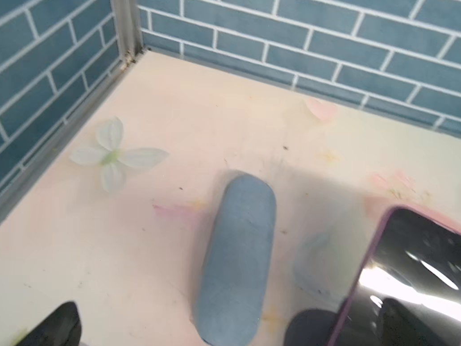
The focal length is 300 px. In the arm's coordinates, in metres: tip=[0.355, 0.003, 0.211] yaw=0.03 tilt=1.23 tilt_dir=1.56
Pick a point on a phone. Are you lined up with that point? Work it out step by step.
Phone: at (412, 277)
Going straight down, the gripper lands: below the image
Error right in the image ≈ 0.142 m
Error up in the image ≈ 0.049 m
Image right, in the arm's axes = (cos(yaw), sin(yaw)) = (cos(0.03), sin(0.03)) = (1.000, 0.030)
Image up, in the arm's axes = (-sin(yaw), cos(yaw)) = (-0.030, 1.000)
Move = error right × image right + error up × image up = 0.142 × (1.000, 0.030) + 0.049 × (-0.030, 1.000) = (0.141, 0.053) m
New position = tip + move = (0.355, 0.003) + (0.141, 0.053) = (0.496, 0.056) m
Length of the move = √(0.141² + 0.053²) = 0.151 m
Lined up (within 0.02 m)? 0.151 ≥ 0.02, so no
